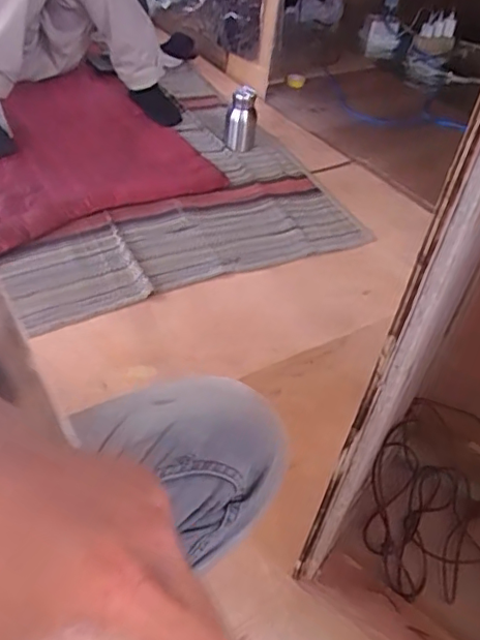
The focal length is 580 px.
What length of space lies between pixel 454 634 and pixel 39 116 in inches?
50.65

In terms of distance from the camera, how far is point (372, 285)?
1.023 m

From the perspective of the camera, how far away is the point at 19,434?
0.817 ft

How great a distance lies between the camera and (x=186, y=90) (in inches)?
62.69

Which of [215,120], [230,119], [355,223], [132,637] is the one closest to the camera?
[132,637]

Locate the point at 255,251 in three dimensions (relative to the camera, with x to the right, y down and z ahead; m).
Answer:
(0.028, -0.126, 1.065)

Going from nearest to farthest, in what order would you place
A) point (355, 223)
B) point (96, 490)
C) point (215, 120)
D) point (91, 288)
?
point (96, 490), point (91, 288), point (355, 223), point (215, 120)

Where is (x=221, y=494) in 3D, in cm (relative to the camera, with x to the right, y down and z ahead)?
(-1.3, 13.0, 43.5)

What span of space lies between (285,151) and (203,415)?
1.046 metres

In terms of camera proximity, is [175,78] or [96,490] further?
[175,78]

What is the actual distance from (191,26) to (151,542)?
177.9 cm

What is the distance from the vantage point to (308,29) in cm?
220.5

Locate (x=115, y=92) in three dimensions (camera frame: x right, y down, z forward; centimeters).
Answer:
(-32.3, -58.9, 148.2)

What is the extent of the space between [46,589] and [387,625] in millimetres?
493

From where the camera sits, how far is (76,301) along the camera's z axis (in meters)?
0.909

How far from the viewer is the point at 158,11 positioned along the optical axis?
1.832 meters

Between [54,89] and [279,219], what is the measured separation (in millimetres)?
712

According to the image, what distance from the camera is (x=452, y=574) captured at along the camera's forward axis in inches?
24.15

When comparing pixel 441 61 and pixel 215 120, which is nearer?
pixel 215 120

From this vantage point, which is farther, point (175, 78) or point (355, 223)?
point (175, 78)

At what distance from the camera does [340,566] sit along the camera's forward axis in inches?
24.71

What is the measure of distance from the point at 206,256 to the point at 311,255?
7.66 inches

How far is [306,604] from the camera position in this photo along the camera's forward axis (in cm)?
60.9
